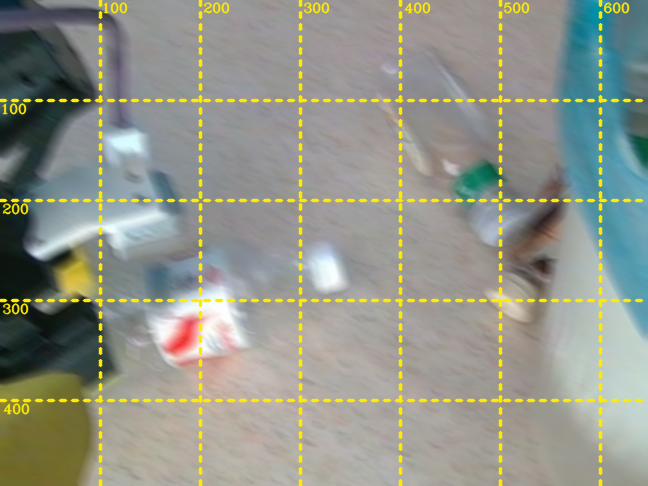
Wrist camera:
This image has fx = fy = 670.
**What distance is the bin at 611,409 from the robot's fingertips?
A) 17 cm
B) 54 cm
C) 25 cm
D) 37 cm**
A) 17 cm

